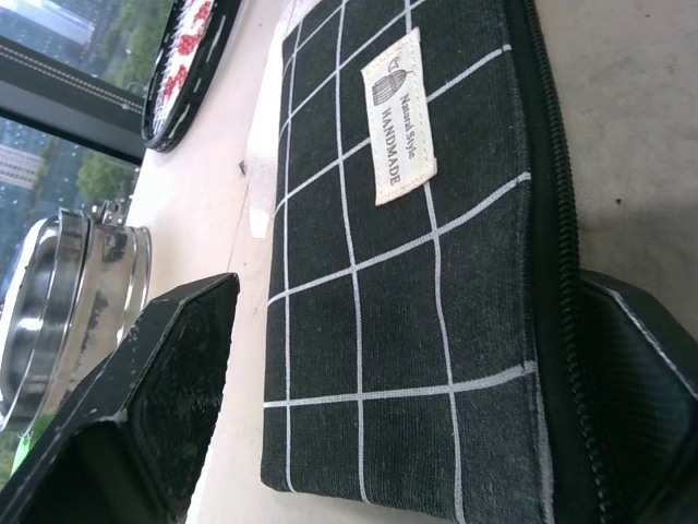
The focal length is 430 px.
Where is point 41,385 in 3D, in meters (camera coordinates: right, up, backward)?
(-0.231, -0.092, -0.318)

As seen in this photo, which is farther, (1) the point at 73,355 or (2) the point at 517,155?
(1) the point at 73,355

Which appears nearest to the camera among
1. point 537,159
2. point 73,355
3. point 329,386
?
point 537,159

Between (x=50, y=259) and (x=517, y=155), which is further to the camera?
(x=50, y=259)

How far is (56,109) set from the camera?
2.206 feet

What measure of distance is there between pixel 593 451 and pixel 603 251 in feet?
0.13

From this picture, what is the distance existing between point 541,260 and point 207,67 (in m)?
0.40

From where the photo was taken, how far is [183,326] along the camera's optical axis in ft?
0.23

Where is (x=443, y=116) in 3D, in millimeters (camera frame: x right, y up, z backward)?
(25, 40, -115)

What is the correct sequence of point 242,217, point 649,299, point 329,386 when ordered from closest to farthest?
point 649,299 → point 329,386 → point 242,217

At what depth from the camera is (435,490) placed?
3.54 inches

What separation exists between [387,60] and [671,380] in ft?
0.41

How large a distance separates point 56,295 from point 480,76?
0.36 meters

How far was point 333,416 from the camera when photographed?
0.13 meters

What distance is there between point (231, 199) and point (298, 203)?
0.437ft

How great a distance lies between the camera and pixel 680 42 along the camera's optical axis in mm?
90

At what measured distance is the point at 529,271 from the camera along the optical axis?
86 mm

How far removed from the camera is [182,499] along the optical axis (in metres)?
0.07

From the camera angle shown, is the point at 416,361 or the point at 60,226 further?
the point at 60,226

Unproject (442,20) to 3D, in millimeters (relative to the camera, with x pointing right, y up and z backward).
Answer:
(27, 71, -124)

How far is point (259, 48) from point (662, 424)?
347mm

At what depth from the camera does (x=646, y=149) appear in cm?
8.9

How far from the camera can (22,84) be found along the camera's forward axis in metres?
0.62
